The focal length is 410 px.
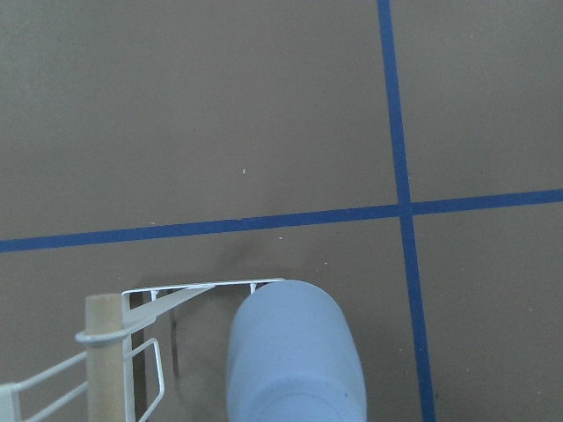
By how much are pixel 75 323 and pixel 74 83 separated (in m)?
0.21

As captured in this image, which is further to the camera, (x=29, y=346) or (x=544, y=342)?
(x=29, y=346)

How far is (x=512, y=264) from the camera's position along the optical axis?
1.045 ft

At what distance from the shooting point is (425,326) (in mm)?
320

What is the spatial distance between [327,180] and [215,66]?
13.7 cm

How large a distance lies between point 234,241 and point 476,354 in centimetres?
20.9

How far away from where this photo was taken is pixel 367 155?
33.3 cm

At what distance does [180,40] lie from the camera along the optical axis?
0.35 meters

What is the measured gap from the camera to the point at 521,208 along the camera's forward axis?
1.052ft

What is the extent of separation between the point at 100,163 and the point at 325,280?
21.5 centimetres

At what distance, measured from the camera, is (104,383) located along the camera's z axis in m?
0.16

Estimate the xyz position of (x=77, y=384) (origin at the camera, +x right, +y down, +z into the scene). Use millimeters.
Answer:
(-169, 143, 337)

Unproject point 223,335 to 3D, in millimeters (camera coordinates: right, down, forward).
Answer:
(-46, 99, 329)

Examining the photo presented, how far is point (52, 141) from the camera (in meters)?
0.35

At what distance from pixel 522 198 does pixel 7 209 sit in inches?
16.91

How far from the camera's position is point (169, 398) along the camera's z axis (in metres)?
0.33

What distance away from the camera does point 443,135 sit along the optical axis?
0.33 meters

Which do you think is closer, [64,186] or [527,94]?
[527,94]

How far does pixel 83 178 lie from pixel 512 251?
14.06 inches

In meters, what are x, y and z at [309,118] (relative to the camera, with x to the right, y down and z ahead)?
(0.023, -0.078, 0.339)
